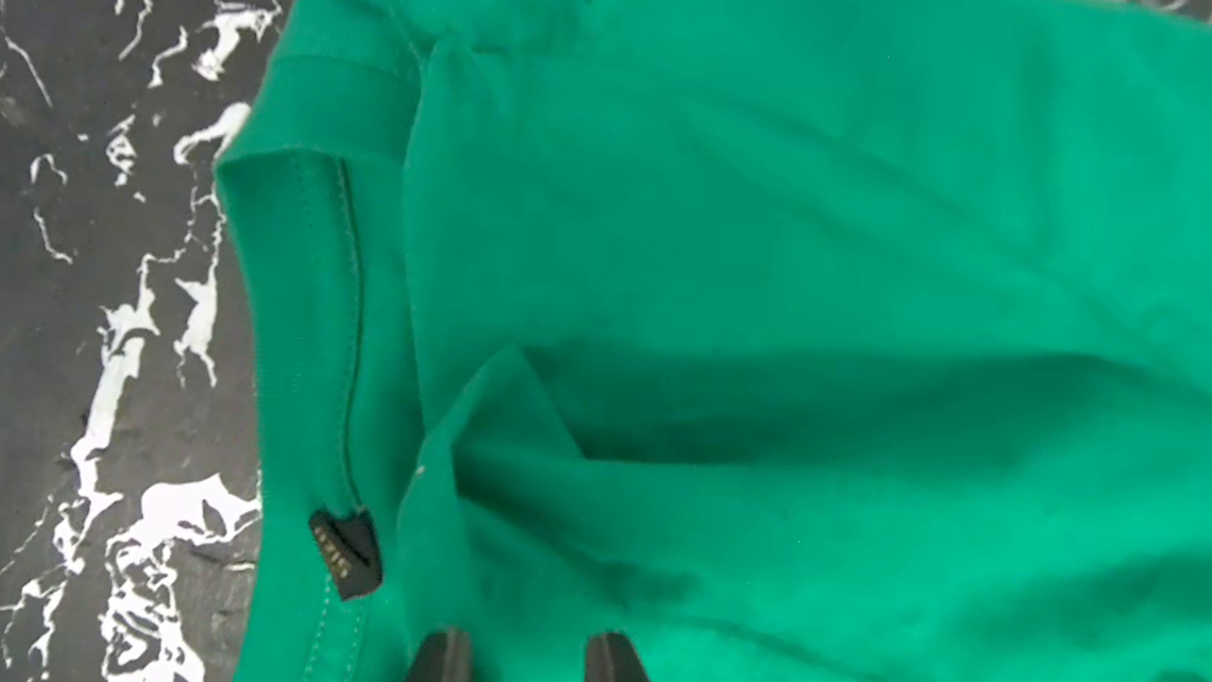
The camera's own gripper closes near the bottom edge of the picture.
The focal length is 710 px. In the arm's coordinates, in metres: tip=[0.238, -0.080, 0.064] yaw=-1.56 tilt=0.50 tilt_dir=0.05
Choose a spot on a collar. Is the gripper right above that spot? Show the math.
Collar: at (308, 354)
Where the gripper would land: (542, 534)
Gap right in the picture ≈ -0.048 m
Gap up in the picture ≈ 0.036 m
Picture right, in the arm's axes = (cos(yaw), sin(yaw)) = (cos(-1.56), sin(-1.56)) = (0.011, -1.000)
Picture up, in the arm's axes = (-sin(yaw), cos(yaw)) = (1.000, 0.011)
Move = gap right × picture right + gap up × picture up = -0.048 × (0.011, -1.000) + 0.036 × (1.000, 0.011) = (0.035, 0.048) m
New position = tip + move = (0.238, -0.080) + (0.035, 0.048) = (0.273, -0.032) m
Distance to move = √(0.035² + 0.048²) = 0.059 m
Lined up (within 0.02 m)? 0.059 ≥ 0.02, so no
